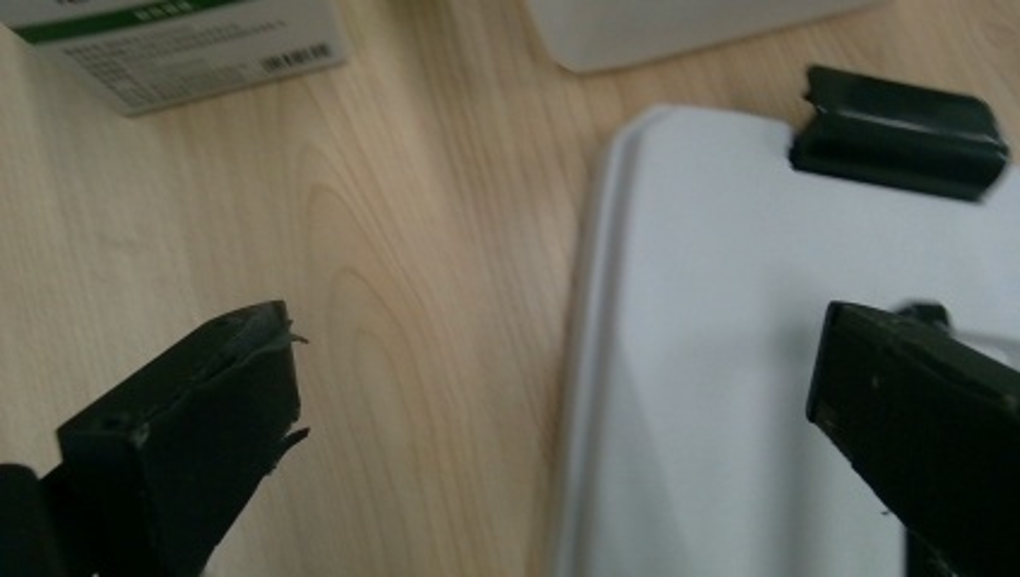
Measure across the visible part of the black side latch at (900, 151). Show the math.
Real size: about 3.3 cm
Endpoints: (893, 186), (913, 87)
Apparent size = sqrt((913 - 893)^2 + (186 - 87)^2) = 101 px
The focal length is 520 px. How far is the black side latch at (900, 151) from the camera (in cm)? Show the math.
Distance = focal length * real size / apparent size = 520 * 3.3 / 101 = 17.0 cm
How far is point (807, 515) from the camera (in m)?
0.153
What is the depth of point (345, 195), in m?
0.176
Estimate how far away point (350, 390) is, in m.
0.166
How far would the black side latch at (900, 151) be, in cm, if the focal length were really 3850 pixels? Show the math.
Distance = focal length * real size / apparent size = 3850 * 3.3 / 101 = 125.8 cm
